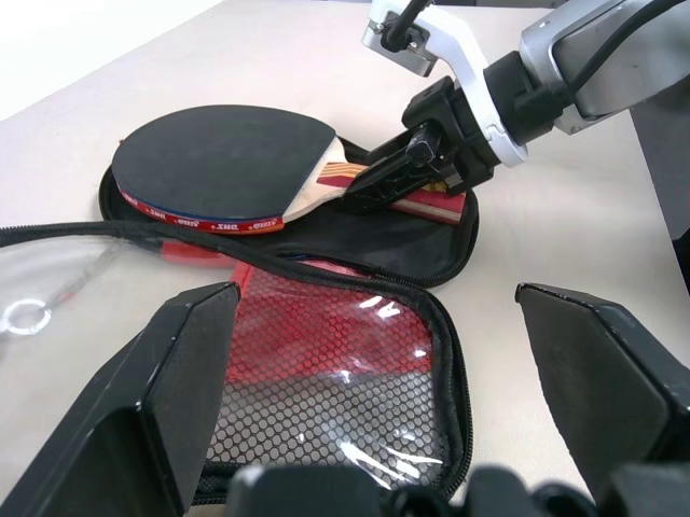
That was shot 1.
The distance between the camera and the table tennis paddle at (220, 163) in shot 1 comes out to 28.9 cm.
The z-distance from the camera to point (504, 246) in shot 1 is 27.7 cm.
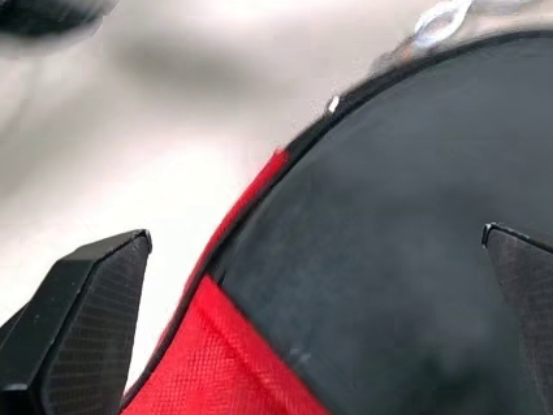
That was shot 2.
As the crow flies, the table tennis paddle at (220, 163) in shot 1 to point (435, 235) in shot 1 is 15.1 cm.
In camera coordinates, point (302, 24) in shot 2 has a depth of 23.7 cm.
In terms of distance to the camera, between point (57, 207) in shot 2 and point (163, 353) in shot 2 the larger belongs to point (57, 207) in shot 2.
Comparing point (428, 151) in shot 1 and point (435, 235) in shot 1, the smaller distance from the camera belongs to point (428, 151) in shot 1.
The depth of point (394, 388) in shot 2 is 14.6 cm.
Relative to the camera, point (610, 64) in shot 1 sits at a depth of 19.0 cm.
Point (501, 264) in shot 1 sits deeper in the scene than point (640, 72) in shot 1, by 7.8 cm.
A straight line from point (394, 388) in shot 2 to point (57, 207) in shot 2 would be 16.1 cm long.
